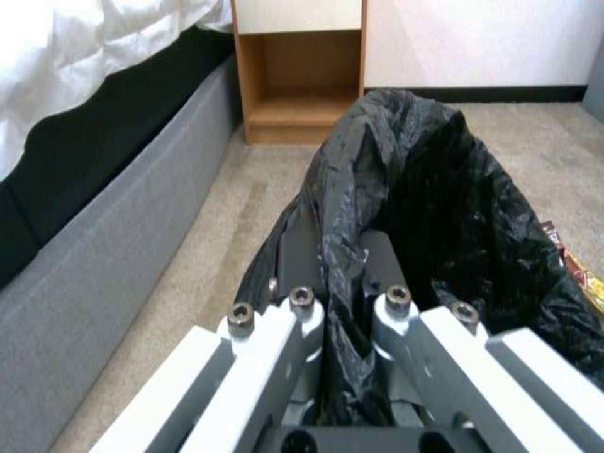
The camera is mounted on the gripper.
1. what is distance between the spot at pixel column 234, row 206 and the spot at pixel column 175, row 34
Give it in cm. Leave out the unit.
33.4
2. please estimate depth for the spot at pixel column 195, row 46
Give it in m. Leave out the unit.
0.863
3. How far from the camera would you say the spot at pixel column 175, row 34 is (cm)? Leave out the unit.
65.9
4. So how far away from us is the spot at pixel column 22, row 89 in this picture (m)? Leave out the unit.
0.334
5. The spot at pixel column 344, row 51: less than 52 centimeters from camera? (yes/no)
No
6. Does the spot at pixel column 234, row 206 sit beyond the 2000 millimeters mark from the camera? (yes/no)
No
